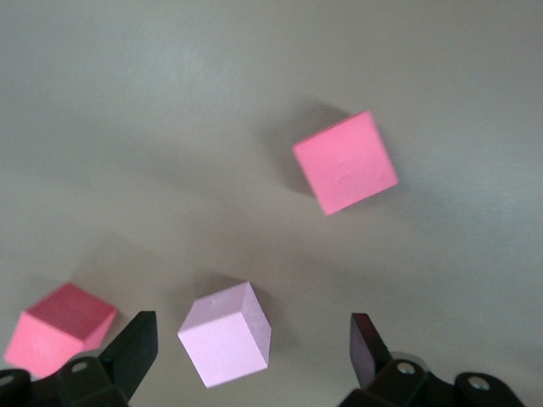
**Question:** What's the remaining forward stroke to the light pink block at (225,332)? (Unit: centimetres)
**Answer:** Around 11.6 centimeters.

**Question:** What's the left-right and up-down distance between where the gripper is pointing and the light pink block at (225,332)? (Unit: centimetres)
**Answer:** Left by 3.2 centimeters, then down by 5.8 centimeters.

